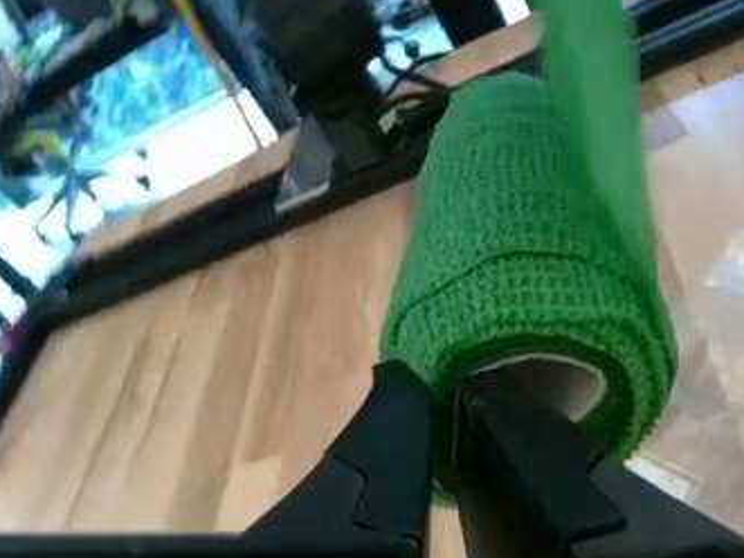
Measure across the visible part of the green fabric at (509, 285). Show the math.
Actual span ≈ 3.8 cm
Endpoints: (383, 341), (618, 238)
Span in pixels = sqrt((618 - 383)^2 + (341 - 238)^2) = 257 px
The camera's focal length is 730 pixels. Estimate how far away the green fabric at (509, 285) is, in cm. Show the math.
Depth = focal length * actual span / span in pixels = 730 * 3.8 / 257 = 10.8 cm
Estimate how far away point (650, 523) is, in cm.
6.1
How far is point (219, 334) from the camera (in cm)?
53.8
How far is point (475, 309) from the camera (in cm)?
9.9
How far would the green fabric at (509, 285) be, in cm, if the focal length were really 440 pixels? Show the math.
Depth = focal length * actual span / span in pixels = 440 * 3.8 / 257 = 6.5 cm
